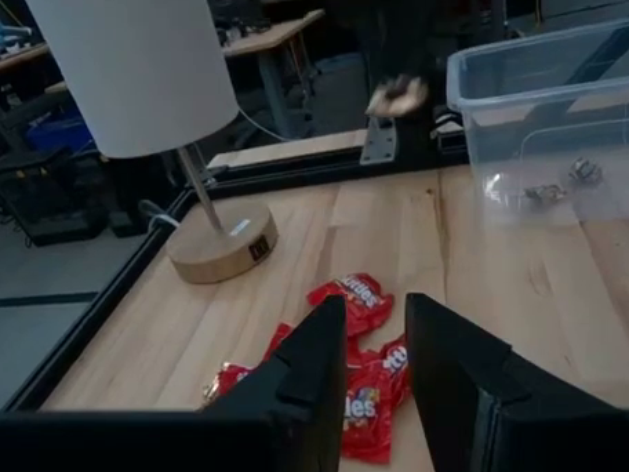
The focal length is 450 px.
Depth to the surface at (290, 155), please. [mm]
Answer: 773 millimeters.
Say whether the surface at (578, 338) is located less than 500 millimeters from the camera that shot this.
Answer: Yep.
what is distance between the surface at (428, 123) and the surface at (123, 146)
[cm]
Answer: 38.0 centimeters.
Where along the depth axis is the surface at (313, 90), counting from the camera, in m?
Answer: 3.656 meters.
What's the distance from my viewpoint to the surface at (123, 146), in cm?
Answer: 44.0 centimeters.
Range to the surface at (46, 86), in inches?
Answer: 130.4 inches.
